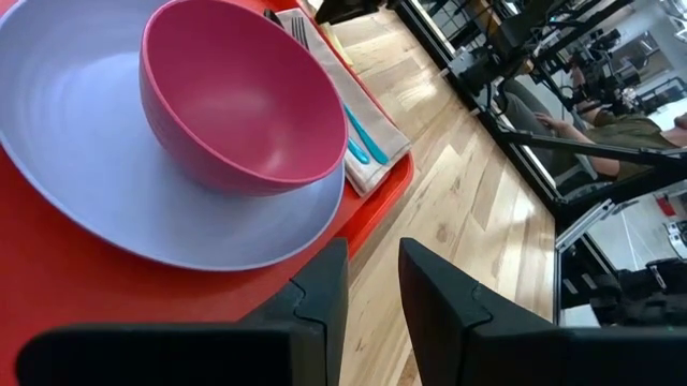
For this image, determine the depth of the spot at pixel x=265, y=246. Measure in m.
0.265
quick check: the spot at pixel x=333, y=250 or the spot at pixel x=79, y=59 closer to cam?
spot at pixel x=333, y=250
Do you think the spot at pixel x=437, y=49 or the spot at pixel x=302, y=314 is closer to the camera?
spot at pixel x=302, y=314
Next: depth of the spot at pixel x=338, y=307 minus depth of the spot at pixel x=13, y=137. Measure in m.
-0.117
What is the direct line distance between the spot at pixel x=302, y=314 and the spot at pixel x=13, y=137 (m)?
0.234
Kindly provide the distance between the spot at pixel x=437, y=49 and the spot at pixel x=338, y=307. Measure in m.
0.787
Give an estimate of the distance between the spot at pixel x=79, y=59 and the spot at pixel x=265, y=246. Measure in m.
0.187
